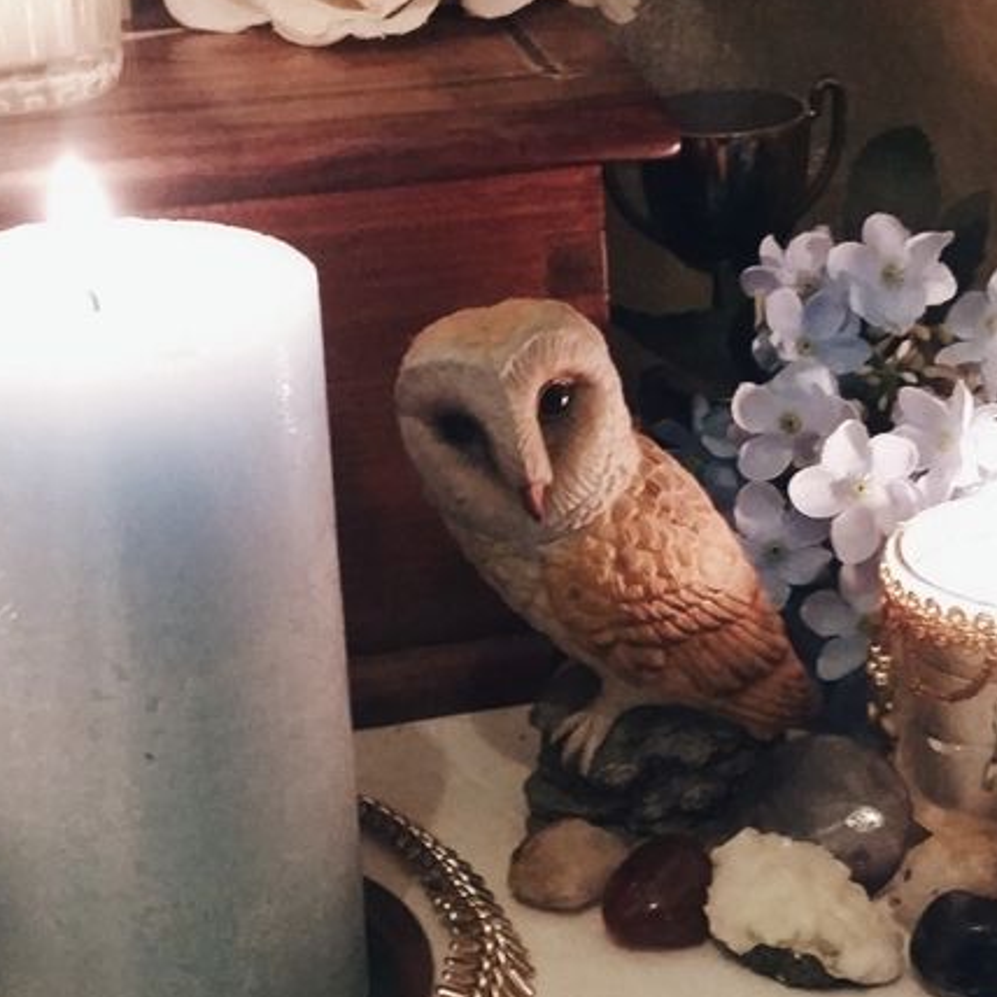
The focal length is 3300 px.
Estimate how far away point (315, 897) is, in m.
0.531
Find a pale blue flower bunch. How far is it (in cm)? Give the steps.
Position in the image: (867, 411)
Edges: (816, 667), (935, 236)
Apparent size = √((935 − 816)² + (667 − 236)²) = 447 px
Physical size ≈ 8.2 cm
Depth = focal length × physical size ÷ apparent size = 3300 × 8.2 ÷ 447 = 60.5 cm
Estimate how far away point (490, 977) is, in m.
0.559
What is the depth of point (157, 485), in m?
0.488
